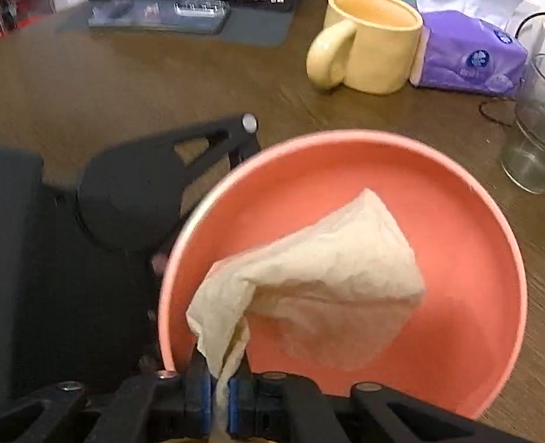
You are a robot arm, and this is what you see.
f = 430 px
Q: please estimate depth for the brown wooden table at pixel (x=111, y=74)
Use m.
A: About 0.410 m.
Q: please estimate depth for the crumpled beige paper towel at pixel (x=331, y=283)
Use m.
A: About 0.128 m.
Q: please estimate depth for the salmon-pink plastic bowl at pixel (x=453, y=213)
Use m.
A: About 0.176 m.
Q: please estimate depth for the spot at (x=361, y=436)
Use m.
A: About 0.078 m.
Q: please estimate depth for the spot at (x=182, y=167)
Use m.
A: About 0.165 m.
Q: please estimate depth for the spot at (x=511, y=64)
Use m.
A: About 0.408 m.
